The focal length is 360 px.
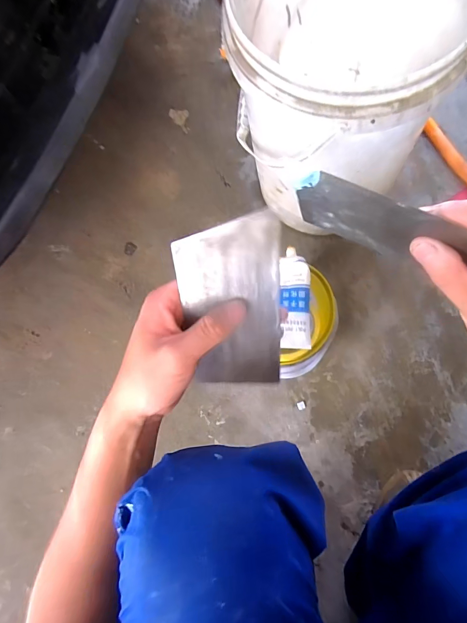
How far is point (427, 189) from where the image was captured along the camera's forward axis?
71.7 cm

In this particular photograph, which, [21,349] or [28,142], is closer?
[28,142]

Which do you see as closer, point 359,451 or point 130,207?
point 359,451

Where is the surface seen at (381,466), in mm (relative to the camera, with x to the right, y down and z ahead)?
(256, 268, 584)

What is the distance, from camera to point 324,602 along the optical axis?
1.711 ft

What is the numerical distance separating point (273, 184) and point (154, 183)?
0.30 meters

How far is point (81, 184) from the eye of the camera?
797mm

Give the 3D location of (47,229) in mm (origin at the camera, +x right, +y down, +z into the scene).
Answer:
(-374, -162, 784)

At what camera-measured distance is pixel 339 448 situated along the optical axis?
593mm

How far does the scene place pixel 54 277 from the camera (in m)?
0.75

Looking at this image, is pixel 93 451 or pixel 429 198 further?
pixel 429 198

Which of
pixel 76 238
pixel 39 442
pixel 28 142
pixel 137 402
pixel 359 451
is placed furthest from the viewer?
pixel 76 238

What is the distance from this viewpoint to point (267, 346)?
287mm

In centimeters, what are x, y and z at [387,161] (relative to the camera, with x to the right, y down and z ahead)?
(21.6, -20.6, 50.4)

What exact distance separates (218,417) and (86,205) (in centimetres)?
51.5

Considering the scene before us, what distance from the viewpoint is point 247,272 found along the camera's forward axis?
0.857ft

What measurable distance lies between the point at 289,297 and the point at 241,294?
0.22m

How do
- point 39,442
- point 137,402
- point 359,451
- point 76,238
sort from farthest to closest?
1. point 76,238
2. point 39,442
3. point 359,451
4. point 137,402

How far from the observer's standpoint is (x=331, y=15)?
59.5 cm

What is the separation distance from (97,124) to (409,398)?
31.70 inches

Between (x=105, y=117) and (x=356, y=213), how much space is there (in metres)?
0.71

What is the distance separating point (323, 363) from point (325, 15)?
1.835ft

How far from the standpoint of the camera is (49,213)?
78.6cm
